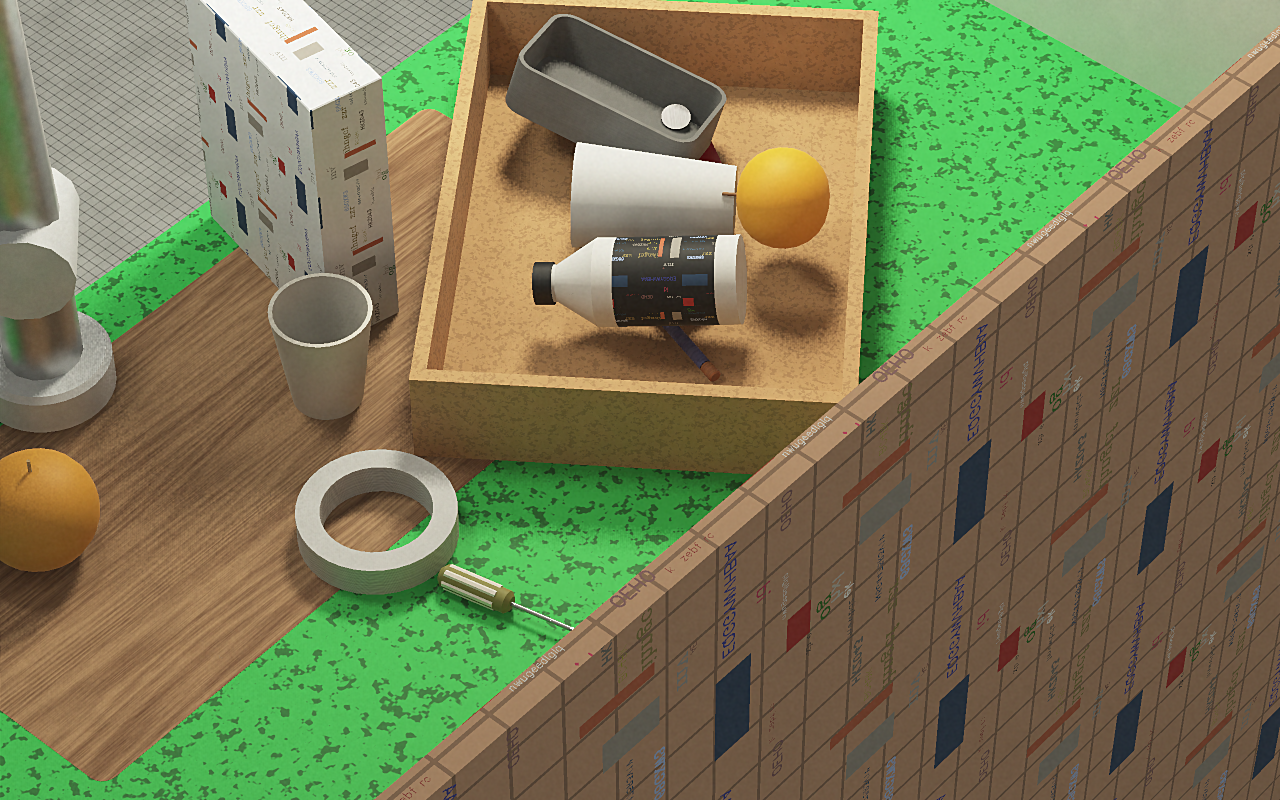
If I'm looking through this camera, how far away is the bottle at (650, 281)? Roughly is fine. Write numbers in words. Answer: eight feet
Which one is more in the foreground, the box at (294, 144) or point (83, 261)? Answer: the box at (294, 144)
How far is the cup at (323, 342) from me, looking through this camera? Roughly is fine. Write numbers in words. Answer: nine feet
